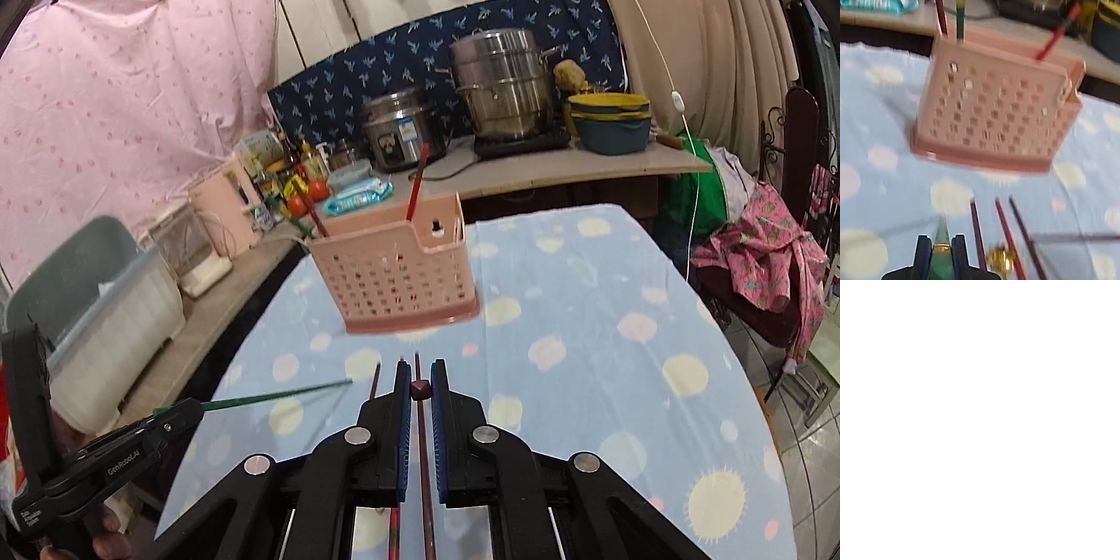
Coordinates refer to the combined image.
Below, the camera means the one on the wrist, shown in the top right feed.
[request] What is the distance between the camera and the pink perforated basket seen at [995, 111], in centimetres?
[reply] around 35.4 cm
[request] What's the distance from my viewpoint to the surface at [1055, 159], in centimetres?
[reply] around 45.8 cm
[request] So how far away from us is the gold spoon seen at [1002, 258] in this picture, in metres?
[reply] around 0.288 m
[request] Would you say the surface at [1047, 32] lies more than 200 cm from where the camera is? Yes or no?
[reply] no
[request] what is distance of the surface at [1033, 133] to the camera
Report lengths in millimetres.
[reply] around 387 mm
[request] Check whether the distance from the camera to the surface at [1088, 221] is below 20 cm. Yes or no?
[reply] no
